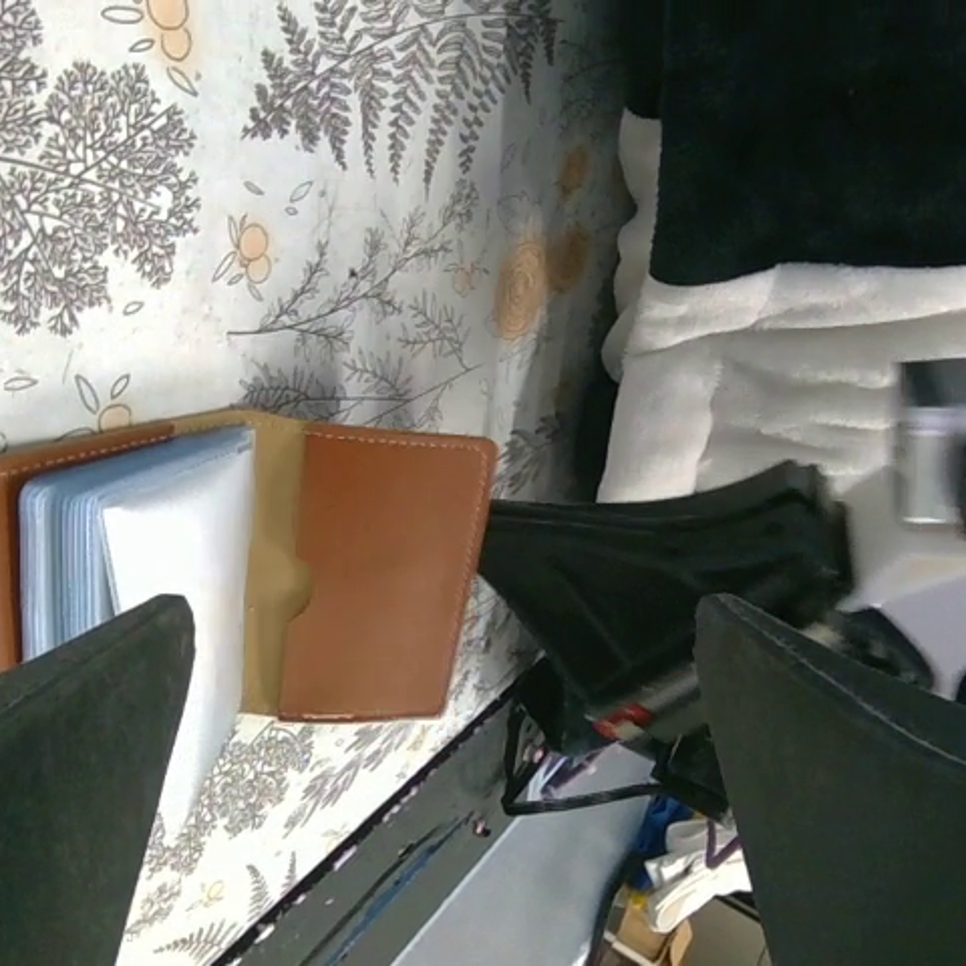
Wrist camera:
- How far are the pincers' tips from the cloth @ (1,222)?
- 0.121 m.
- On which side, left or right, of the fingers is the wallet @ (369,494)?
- Left.
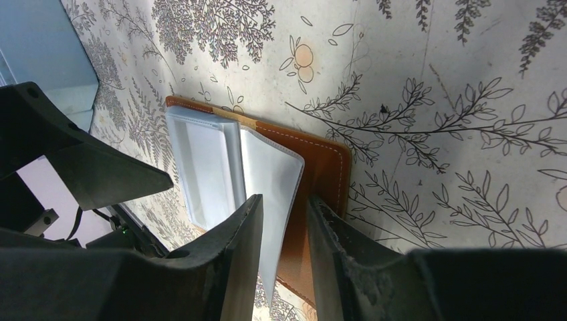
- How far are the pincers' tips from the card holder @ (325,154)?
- 0.033 m.
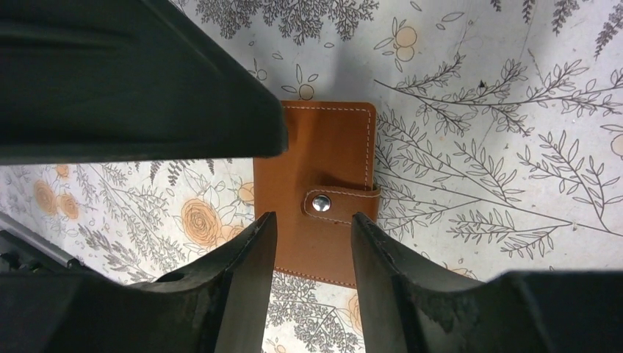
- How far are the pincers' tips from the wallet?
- 0.030 m.
